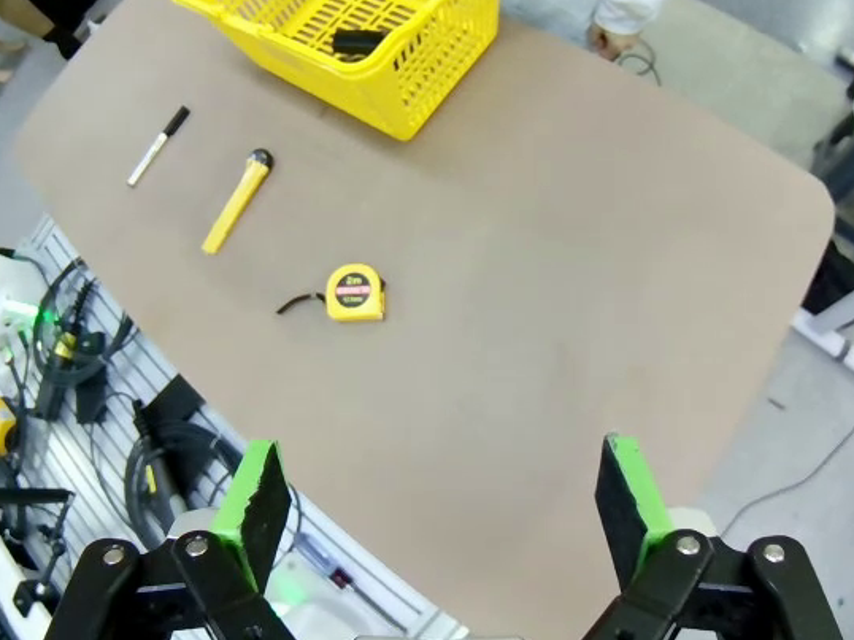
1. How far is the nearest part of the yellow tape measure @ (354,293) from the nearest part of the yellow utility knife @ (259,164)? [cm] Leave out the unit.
13
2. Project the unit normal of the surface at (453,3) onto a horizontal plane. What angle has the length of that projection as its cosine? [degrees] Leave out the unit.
16
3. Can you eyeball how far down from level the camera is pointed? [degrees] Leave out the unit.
71
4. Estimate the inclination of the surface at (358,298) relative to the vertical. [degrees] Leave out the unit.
88
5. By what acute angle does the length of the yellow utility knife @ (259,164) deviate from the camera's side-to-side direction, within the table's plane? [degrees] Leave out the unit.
59
